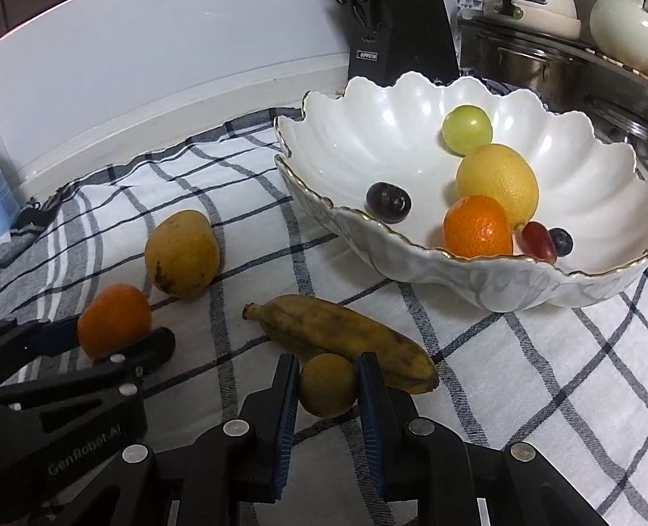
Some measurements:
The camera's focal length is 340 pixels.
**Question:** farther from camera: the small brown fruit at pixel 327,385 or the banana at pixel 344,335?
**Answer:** The banana is the more distant one.

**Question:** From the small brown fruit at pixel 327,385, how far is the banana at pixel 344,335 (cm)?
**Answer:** My estimate is 3.7 centimetres.

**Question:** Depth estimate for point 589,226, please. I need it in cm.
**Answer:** Depth: 19.8 centimetres.

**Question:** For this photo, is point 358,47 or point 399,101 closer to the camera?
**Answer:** Point 399,101, by the look of it.

